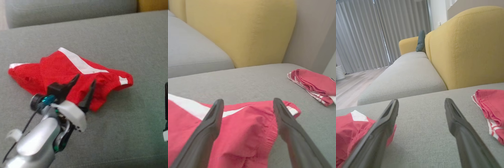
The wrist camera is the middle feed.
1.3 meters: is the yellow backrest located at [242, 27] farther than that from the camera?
No

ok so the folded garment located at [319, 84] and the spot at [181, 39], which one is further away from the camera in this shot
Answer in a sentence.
The more distant is the spot at [181, 39].

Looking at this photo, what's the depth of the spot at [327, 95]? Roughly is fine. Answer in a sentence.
That's 0.38 meters.

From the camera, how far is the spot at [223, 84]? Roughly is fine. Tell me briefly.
Depth: 0.36 meters.

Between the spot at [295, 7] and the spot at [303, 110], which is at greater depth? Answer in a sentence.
My answer is the spot at [295, 7].

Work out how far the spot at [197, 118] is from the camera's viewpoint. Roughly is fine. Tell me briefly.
Approximately 0.21 meters.

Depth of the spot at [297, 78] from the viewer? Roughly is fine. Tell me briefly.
Depth: 0.44 meters.

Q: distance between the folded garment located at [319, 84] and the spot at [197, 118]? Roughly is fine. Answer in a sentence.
It's about 0.39 meters.

